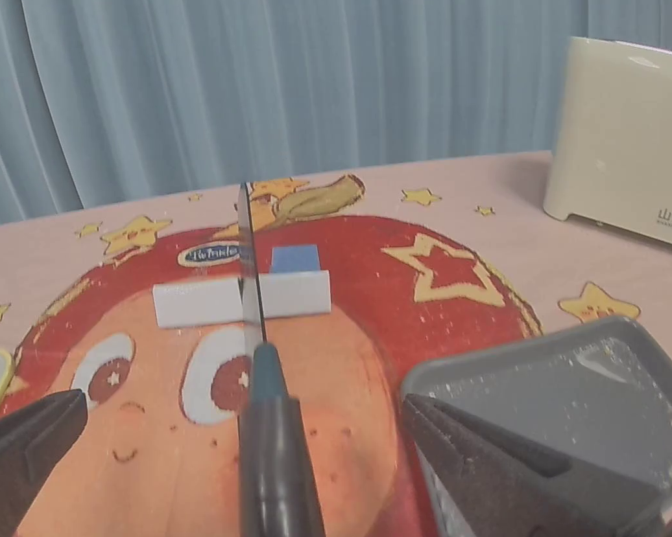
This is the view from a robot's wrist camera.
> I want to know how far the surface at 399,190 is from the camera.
It's roughly 36.5 cm from the lens.
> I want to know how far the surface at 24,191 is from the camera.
It's roughly 75.0 cm from the lens.
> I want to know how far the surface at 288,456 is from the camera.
It's roughly 9.3 cm from the lens.
